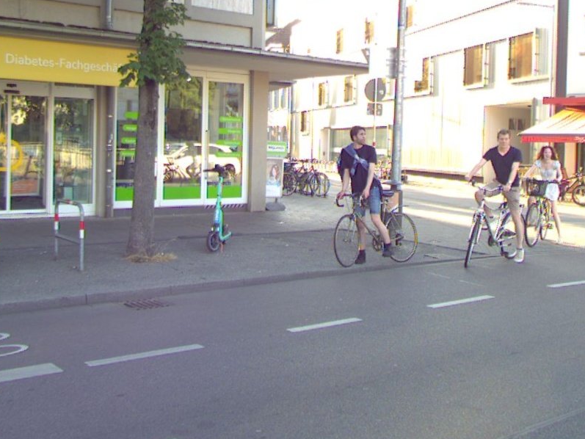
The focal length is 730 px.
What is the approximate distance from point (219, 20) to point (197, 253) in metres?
6.75

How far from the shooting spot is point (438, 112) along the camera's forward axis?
3925cm

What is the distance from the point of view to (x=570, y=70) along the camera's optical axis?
1138 inches

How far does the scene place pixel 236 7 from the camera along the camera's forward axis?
1545 centimetres

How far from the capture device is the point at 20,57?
439 inches

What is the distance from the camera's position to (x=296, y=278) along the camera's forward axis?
904cm

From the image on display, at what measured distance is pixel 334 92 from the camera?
5515 cm

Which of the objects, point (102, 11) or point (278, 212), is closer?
point (102, 11)

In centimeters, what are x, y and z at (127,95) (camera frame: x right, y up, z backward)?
(-501, 358, -2155)

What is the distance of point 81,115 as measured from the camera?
14.3 meters

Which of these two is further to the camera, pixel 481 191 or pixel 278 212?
pixel 278 212

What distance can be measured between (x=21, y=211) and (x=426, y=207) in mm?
11046

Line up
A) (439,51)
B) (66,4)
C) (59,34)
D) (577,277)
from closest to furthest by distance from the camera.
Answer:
1. (577,277)
2. (59,34)
3. (66,4)
4. (439,51)

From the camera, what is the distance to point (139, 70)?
29.3 ft

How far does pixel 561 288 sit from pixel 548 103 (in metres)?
23.5

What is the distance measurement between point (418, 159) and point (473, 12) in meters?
9.12

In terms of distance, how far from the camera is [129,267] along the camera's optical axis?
8.97 m

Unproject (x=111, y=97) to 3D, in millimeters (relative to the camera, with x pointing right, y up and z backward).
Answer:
(-3455, 2236, -13555)

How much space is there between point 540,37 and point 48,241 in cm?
2548

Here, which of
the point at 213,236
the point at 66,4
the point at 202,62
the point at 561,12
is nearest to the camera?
the point at 213,236

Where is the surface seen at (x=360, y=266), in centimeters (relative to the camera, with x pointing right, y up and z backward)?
(88, -59, -985)

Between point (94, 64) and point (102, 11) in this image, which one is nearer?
point (94, 64)

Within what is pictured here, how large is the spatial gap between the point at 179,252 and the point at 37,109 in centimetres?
792
